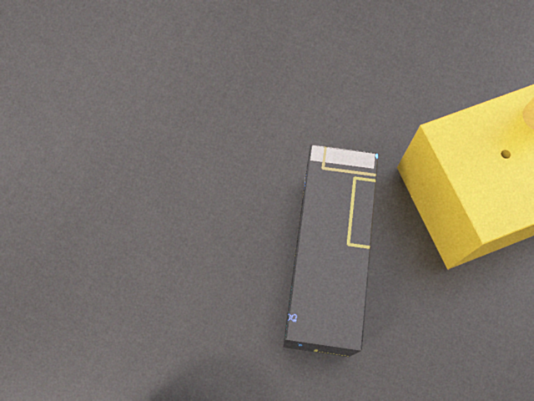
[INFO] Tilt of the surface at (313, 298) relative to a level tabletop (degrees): 0
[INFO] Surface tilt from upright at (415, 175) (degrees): 0
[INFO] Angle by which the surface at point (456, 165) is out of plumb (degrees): 90
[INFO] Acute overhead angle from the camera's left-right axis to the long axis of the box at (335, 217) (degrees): 82
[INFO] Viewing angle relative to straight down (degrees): 19
